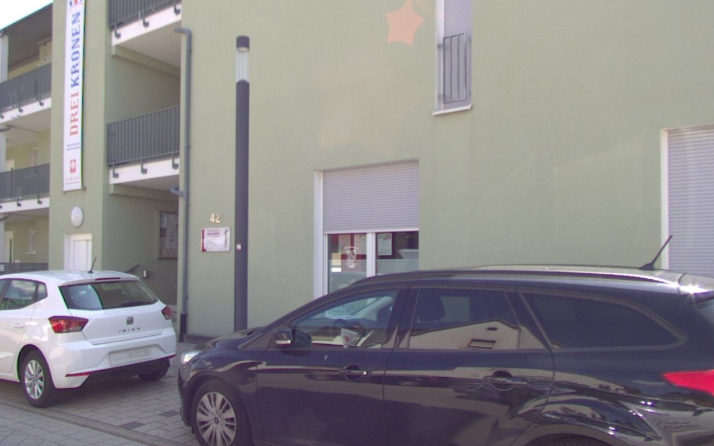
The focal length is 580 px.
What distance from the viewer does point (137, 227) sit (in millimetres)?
12934

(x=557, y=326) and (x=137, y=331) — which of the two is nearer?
(x=557, y=326)

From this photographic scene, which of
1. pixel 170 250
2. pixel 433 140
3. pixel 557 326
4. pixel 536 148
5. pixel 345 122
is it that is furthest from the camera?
pixel 170 250

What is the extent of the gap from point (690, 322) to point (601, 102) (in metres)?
4.63

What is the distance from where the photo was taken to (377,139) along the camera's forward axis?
8.67 metres

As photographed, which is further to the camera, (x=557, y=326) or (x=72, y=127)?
(x=72, y=127)

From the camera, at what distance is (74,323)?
5725mm

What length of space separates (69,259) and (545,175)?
1064cm

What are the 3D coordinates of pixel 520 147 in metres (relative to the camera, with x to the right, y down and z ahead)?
(1.99, -0.90, 7.65)

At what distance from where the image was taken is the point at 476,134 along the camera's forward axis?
7970 mm

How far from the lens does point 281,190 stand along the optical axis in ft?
31.4

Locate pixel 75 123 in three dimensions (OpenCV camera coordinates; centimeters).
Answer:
(-648, -223, 1278)

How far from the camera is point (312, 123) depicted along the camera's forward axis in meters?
9.33

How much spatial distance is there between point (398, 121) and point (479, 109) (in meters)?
1.18

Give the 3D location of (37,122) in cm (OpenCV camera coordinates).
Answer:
(-1083, -333, 1864)

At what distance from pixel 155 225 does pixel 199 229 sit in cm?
340

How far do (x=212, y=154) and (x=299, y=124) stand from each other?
2.04 meters

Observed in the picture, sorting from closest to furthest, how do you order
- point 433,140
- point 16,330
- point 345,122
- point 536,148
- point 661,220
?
1. point 16,330
2. point 661,220
3. point 536,148
4. point 433,140
5. point 345,122

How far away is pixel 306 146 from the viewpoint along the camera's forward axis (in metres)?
9.39

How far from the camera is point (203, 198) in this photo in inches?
415

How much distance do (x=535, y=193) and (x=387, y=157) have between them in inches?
83.7

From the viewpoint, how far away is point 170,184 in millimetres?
12416

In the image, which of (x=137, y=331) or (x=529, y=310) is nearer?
(x=529, y=310)
